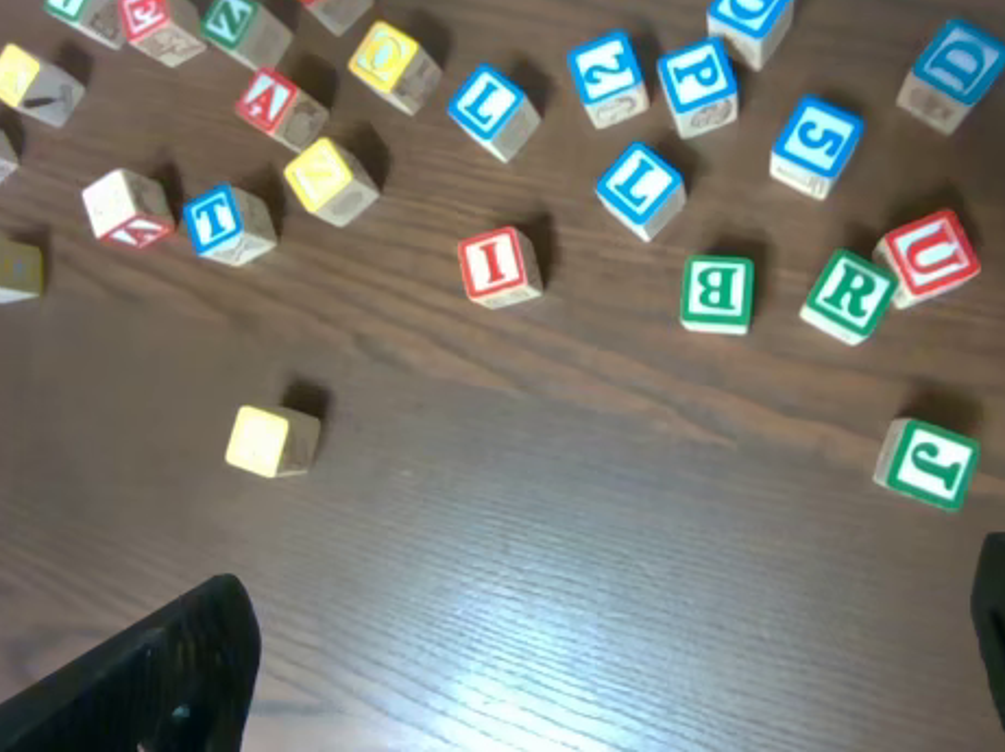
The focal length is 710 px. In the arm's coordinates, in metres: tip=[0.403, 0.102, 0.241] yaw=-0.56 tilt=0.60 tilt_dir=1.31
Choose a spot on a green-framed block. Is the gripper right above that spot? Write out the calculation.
Green-framed block: at (716, 301)
Where the gripper would land: (696, 505)
Error right in the picture ~ 0.011 m
Error up in the picture ~ 0.091 m
Picture right, in the arm's axes = (cos(yaw), sin(yaw)) = (cos(-0.56), sin(-0.56)) = (0.847, -0.531)
Picture up, in the arm's axes = (-sin(yaw), cos(yaw)) = (0.531, 0.847)
Move = error right * picture right + error up * picture up = 0.011 * (0.847, -0.531) + 0.091 * (0.531, 0.847) = (0.058, 0.071) m
New position = tip + move = (0.403, 0.102) + (0.058, 0.071) = (0.461, 0.173) m
Distance to move = sqrt(0.058**2 + 0.071**2) = 0.092 m
Lined up (within 0.02 m)? 0.092 >= 0.02, so no
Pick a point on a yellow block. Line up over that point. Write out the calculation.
Yellow block: at (386, 53)
Where the gripper would land: (696, 505)
Error right in the picture ~ -0.151 m
Error up in the picture ~ 0.226 m
Picture right, in the arm's axes = (cos(yaw), sin(yaw)) = (cos(-0.56), sin(-0.56)) = (0.847, -0.531)
Picture up, in the arm's axes = (-sin(yaw), cos(yaw)) = (0.531, 0.847)
Move = error right * picture right + error up * picture up = -0.151 * (0.847, -0.531) + 0.226 * (0.531, 0.847) = (-0.008, 0.272) m
New position = tip + move = (0.403, 0.102) + (-0.008, 0.272) = (0.395, 0.374) m
Distance to move = sqrt((-0.008)**2 + 0.272**2) = 0.272 m
Lined up before moving (within 0.02 m)? 0.272 >= 0.02, so no
